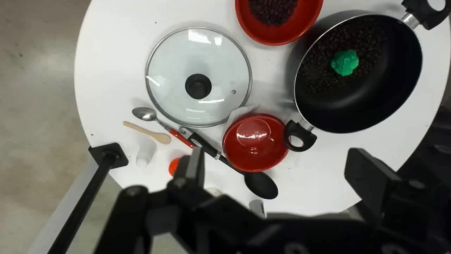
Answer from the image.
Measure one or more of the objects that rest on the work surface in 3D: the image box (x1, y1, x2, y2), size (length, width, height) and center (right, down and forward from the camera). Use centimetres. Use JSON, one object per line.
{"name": "glass pot lid", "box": [146, 27, 252, 128], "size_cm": [24.1, 23.0, 5.9], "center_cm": [-6.4, -9.5, 58.7]}

